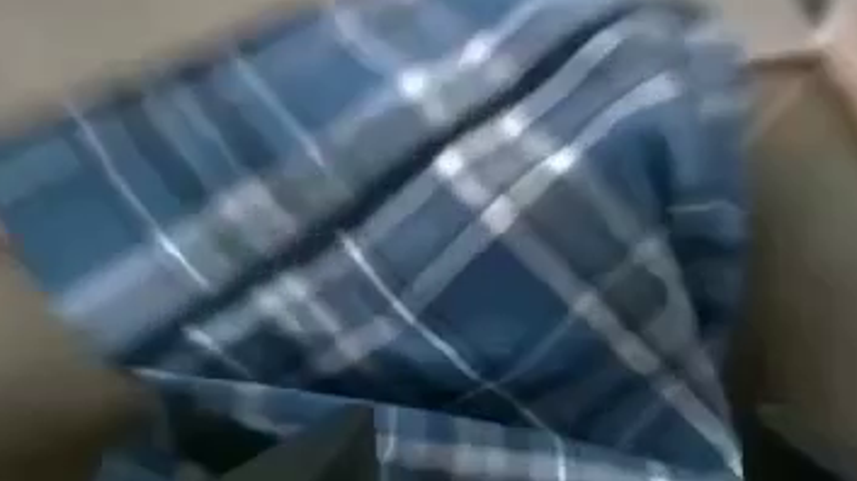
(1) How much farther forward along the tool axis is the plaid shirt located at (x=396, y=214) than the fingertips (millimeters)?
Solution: 68
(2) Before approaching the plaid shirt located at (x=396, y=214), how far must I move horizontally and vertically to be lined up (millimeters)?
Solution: left 32; up 17
